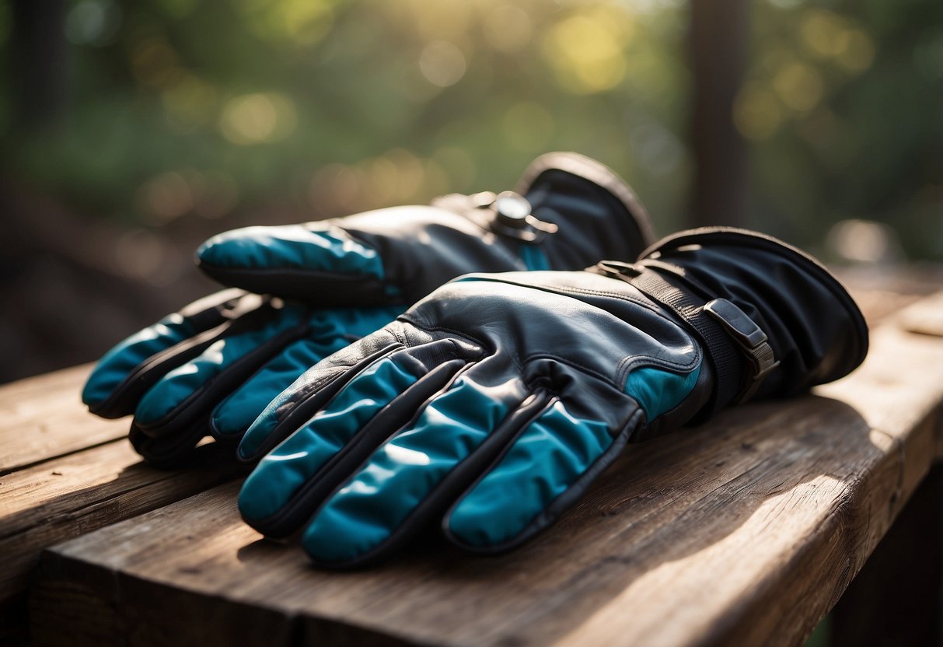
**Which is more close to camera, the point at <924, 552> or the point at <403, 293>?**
the point at <403, 293>

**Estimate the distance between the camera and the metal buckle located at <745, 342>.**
53.9 centimeters

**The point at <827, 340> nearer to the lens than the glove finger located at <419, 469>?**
nope

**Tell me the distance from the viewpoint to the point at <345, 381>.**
48.2 centimeters

